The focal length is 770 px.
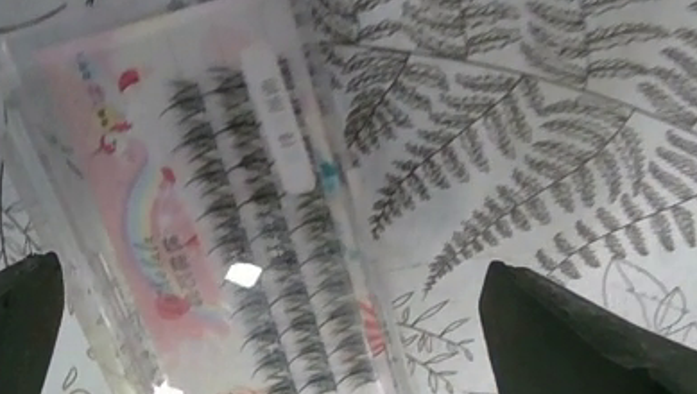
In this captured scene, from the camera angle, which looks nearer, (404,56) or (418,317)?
(404,56)

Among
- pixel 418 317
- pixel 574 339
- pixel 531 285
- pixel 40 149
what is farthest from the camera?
pixel 418 317

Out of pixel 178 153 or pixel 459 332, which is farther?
pixel 459 332

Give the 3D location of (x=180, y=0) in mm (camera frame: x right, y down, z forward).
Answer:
(-32, -37, 143)

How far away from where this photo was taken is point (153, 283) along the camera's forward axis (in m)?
0.168

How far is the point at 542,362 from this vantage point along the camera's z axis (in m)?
0.123

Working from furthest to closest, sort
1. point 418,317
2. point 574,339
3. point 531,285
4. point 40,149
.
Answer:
1. point 418,317
2. point 40,149
3. point 531,285
4. point 574,339

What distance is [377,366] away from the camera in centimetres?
17.9

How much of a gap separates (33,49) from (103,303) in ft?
0.193

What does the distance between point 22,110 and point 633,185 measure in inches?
5.00

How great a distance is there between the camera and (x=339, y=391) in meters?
0.183

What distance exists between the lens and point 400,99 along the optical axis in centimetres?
15.5

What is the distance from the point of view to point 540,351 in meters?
0.124

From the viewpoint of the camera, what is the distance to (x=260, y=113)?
15.4cm

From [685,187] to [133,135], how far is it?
11.5 cm

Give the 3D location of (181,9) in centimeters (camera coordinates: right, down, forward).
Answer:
(-3.2, -3.6, 14.4)

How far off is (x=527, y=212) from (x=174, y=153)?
2.97 inches

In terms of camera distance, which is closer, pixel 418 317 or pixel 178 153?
pixel 178 153

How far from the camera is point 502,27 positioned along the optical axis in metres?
0.150

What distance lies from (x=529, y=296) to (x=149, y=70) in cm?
8.2

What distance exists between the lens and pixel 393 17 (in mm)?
148

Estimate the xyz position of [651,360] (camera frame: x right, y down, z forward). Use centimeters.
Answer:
(3.6, 2.0, 9.7)
